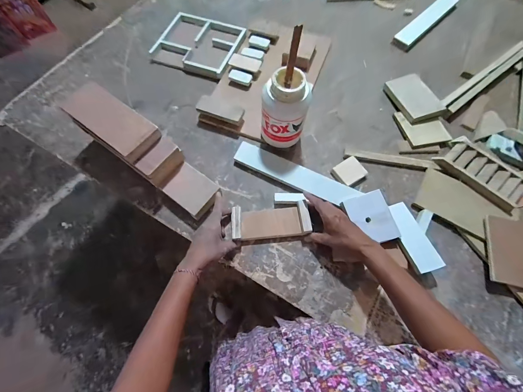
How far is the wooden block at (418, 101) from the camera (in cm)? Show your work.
Endpoints: (395, 78), (431, 118)
True size ≈ 13.7 cm
Size in the image = √((431 - 395)² + (118 - 78)²) = 54 px
Focal length ≈ 230 px
Distance from the camera = focal length × true size / size in the image = 230 × 13.7 / 54 = 58.4 cm
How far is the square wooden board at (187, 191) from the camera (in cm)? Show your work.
Endpoints: (174, 174), (211, 205)
True size ≈ 10.1 cm
Size in the image = √((211 - 174)² + (205 - 174)²) = 48 px
Distance from the camera = focal length × true size / size in the image = 230 × 10.1 / 48 = 48.4 cm
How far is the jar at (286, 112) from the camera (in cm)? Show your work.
Endpoints: (286, 66), (286, 148)
True size ≈ 17.6 cm
Size in the image = 148 - 66 = 82 px
Distance from the camera = focal length × true size / size in the image = 230 × 17.6 / 82 = 49.4 cm
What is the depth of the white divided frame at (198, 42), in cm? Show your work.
Endpoints: (149, 52), (246, 29)
True size ≈ 28.7 cm
Size in the image = √((246 - 149)² + (52 - 29)²) = 100 px
Distance from the camera = focal length × true size / size in the image = 230 × 28.7 / 100 = 66.0 cm
